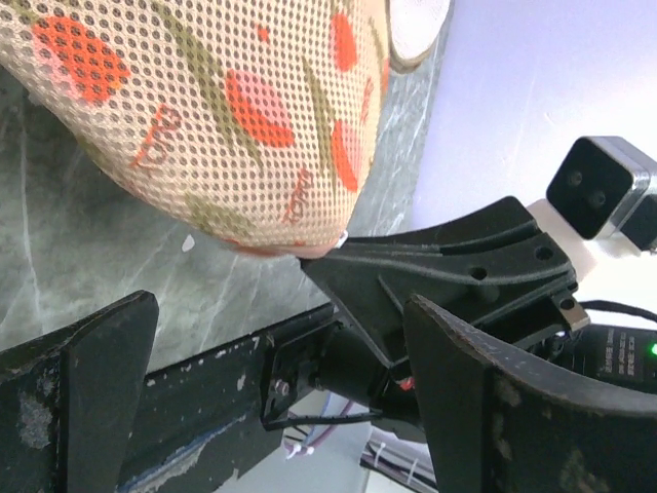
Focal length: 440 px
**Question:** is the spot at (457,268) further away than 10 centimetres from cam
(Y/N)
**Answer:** Y

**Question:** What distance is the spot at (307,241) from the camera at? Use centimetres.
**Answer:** I'd estimate 16.4 centimetres.

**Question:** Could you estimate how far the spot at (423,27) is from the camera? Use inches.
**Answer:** Depth: 15.9 inches.

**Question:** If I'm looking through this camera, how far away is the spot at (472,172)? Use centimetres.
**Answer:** Its depth is about 63.8 centimetres.

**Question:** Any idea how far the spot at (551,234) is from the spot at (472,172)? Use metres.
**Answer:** About 0.415 metres apart.

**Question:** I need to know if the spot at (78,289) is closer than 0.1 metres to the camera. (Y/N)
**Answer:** N

